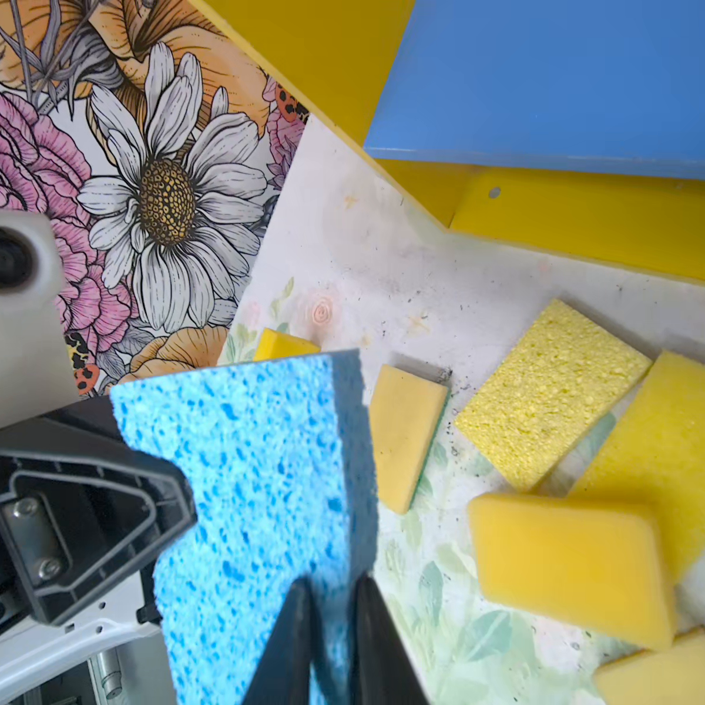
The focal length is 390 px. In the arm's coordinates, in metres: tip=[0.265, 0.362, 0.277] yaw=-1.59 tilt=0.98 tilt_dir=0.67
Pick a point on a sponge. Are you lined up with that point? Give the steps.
Sponge: pixel (254, 488)
Spot straight below the gripper: (564, 519)
Offset right in the picture ≈ -0.011 m
Offset up in the picture ≈ 0.025 m
Picture right, in the arm's axes = (cos(yaw), sin(yaw)) = (cos(-1.59), sin(-1.59)) = (-0.019, -1.000)
Picture up, in the arm's axes = (-sin(yaw), cos(yaw)) = (1.000, -0.019)
Move = offset right × picture right + offset up × picture up = -0.011 × (-0.019, -1.000) + 0.025 × (1.000, -0.019) = (0.025, 0.011) m
Target = tip + move = (0.265, 0.362) + (0.025, 0.011) = (0.290, 0.373) m
Length of the move = √(0.025² + 0.011²) = 0.027 m
Lined up (within 0.02 m)? 0.027 ≥ 0.02, so no
